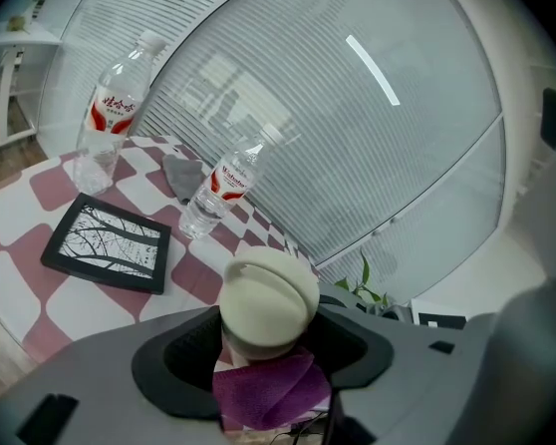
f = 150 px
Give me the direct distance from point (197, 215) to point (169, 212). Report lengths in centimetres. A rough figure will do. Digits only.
8

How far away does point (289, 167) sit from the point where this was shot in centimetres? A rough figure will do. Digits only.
54

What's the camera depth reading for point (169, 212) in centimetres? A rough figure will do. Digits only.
25

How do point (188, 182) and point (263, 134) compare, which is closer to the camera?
point (263, 134)

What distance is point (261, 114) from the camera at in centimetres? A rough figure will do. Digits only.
45

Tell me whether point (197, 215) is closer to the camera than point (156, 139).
yep

